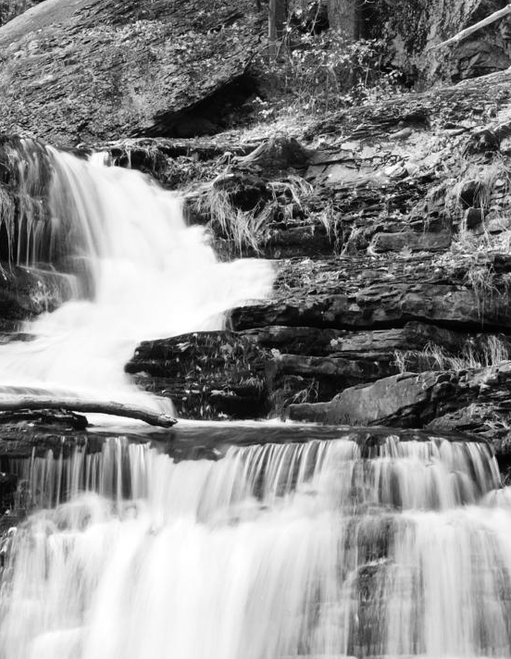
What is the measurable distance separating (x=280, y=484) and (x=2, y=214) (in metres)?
4.65

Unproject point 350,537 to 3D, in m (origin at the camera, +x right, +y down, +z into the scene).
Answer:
(0.54, 1.17, 5.93)

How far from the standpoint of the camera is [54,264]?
994 centimetres

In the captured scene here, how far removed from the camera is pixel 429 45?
13.4 meters

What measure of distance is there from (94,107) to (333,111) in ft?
10.4

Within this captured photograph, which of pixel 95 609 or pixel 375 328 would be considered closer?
pixel 95 609

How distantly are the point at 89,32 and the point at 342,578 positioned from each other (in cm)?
1094

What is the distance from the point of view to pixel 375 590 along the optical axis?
5781mm

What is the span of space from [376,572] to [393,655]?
1.44 ft

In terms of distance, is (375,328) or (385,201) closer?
(375,328)

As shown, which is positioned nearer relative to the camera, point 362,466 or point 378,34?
point 362,466

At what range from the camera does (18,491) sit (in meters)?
6.12

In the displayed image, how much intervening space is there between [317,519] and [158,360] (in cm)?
250

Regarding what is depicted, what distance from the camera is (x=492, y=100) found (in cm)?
1062

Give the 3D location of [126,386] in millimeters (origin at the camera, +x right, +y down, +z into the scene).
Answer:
(-1011, 440, 8089)

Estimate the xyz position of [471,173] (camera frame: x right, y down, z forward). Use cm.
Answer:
(202, -146, 954)

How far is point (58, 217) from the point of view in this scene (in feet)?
33.3

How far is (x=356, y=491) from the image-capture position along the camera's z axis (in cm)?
610

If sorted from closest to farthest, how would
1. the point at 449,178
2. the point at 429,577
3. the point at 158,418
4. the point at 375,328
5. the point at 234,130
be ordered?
the point at 429,577, the point at 158,418, the point at 375,328, the point at 449,178, the point at 234,130

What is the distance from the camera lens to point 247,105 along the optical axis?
1360 centimetres

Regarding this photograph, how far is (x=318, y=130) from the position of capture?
1110 centimetres

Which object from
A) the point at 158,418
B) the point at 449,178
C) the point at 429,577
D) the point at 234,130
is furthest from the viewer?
the point at 234,130

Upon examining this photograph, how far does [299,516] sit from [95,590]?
1.23m
